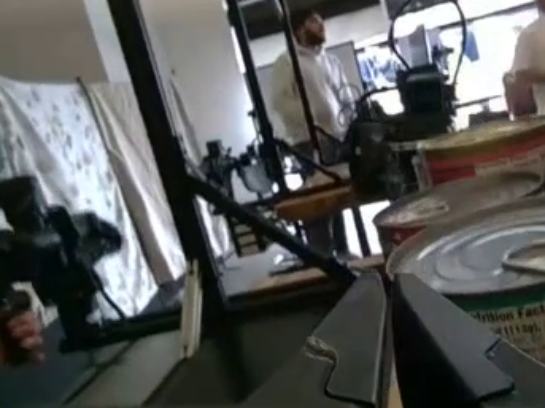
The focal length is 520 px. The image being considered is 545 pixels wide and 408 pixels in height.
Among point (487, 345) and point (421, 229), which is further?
point (421, 229)

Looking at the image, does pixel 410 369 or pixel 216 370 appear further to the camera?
pixel 216 370

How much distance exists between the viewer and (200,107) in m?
4.303

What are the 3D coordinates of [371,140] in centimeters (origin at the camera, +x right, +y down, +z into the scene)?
(11.3, -7.2, 57.9)

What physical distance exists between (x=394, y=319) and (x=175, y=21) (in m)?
4.552

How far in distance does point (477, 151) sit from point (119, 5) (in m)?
0.675

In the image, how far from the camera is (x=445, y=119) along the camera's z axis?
1.927ft

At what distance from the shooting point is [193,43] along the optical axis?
4308 millimetres

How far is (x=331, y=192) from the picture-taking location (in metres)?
2.144

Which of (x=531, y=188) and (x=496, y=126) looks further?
(x=496, y=126)

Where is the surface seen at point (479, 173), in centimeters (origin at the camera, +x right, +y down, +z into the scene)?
(11.6, -1.7, 27.8)

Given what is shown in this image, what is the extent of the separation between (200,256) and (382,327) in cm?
75.7

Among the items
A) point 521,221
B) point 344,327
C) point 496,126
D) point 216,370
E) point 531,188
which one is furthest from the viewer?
point 216,370

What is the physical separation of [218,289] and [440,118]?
17.21 inches

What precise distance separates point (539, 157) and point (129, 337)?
775 mm

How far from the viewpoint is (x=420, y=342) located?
77 mm

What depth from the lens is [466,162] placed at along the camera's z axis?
0.282 m

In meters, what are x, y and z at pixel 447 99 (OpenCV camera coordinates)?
(0.210, -0.127, 0.601)

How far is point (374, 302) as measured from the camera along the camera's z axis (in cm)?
8.5

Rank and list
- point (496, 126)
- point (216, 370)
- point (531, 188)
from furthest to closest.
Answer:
point (216, 370) > point (496, 126) > point (531, 188)

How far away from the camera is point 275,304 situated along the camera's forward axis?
0.849 meters

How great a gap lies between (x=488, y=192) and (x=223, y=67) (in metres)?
4.188

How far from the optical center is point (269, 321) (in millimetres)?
775
